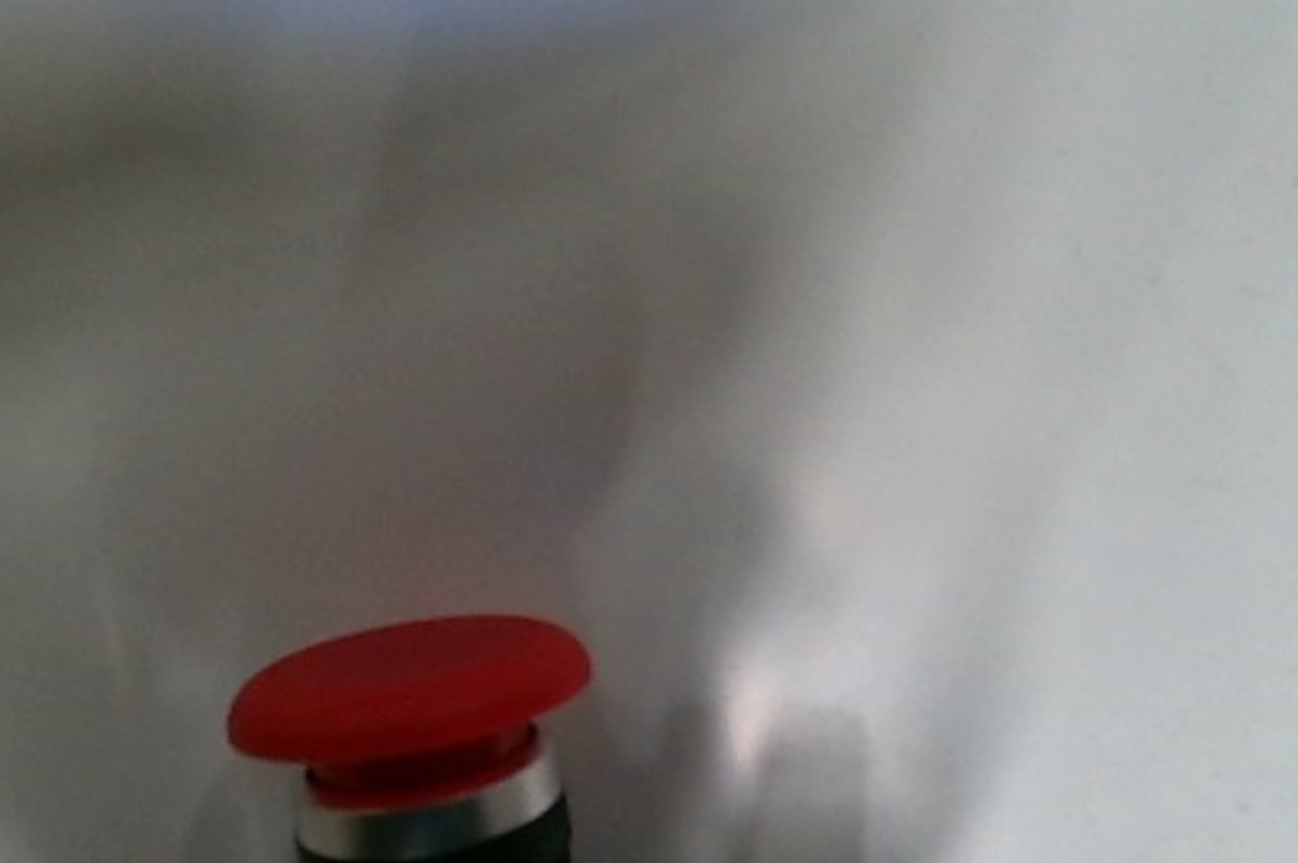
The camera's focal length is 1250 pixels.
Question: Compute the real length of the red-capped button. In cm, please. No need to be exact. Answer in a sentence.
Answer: The true length of the red-capped button, not its pixel size, is 4 centimetres.

